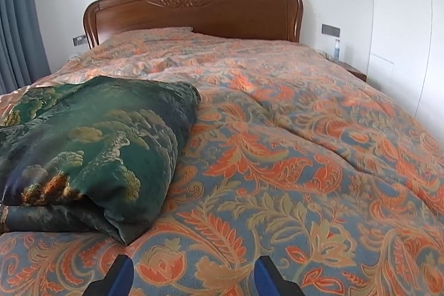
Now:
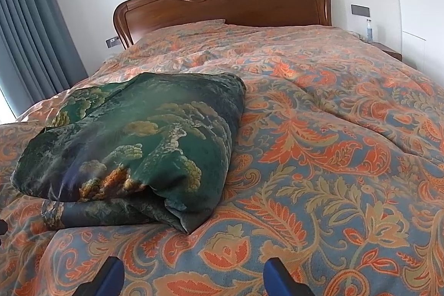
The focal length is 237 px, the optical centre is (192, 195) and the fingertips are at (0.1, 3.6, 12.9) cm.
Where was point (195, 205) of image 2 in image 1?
[132, 217]
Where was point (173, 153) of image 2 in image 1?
[113, 162]
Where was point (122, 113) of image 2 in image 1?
[70, 117]
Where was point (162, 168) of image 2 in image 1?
[101, 178]
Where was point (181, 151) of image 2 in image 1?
[122, 160]
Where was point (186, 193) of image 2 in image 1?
[124, 204]
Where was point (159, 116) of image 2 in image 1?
[105, 123]
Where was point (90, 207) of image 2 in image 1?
[32, 212]
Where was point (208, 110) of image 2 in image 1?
[156, 119]
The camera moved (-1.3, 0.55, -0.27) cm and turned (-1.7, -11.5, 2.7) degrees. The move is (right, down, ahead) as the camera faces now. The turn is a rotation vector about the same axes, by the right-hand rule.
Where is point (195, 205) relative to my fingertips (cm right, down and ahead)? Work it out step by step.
Match in image 1: (132, 217)
Lens distortion: too large to triangulate
Depth ≈ 22.6 cm
Right of the camera = (x - centre x) × depth / focal length = (195 - 192) × 22.6 / 237 = 0.3 cm
Down from the camera = (y - centre y) × depth / focal length = (205 - 195) × 22.6 / 237 = 1.0 cm
Offset = (right, down, depth) - fingertips = (0.3, 1.0, 22.6) - (0.1, 3.6, 12.9) = (0.2, -2.6, 9.7) cm
Would the fingertips close on that exact spot? no
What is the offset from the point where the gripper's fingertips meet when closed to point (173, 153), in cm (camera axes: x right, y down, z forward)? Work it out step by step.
Match in image 1: (113, 162)
Lens distortion: too large to triangulate
Depth ≈ 21.4 cm
Right of the camera = (x - centre x) × depth / focal length = (173 - 192) × 21.4 / 237 = -1.7 cm
Down from the camera = (y - centre y) × depth / focal length = (153 - 195) × 21.4 / 237 = -3.8 cm
Offset = (right, down, depth) - fingertips = (-1.7, -3.8, 21.4) - (0.1, 3.6, 12.9) = (-1.8, -7.4, 8.5) cm
Would the fingertips close on that exact spot? no
